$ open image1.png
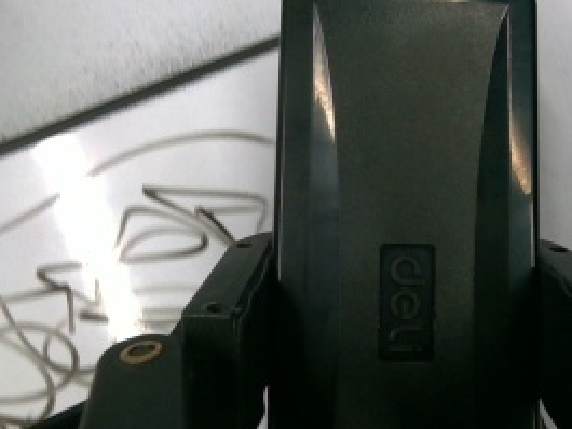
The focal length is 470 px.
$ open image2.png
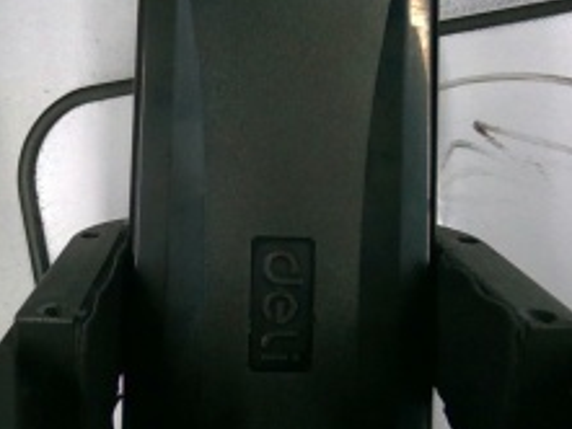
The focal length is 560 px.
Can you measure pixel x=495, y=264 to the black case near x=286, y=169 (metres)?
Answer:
0.031
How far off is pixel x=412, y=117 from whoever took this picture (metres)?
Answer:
0.082
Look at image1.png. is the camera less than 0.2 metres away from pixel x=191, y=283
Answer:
Yes.
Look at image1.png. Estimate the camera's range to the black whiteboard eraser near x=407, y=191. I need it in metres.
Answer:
0.075
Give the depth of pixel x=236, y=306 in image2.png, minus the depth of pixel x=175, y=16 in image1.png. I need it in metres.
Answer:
-0.048
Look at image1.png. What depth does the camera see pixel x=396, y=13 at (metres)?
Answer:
0.078
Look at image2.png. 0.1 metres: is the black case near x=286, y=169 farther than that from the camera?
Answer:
No.
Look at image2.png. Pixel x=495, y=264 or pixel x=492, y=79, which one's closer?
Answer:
pixel x=495, y=264
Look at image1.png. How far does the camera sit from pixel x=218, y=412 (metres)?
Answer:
0.066
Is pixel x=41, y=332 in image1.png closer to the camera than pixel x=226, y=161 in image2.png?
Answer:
No.
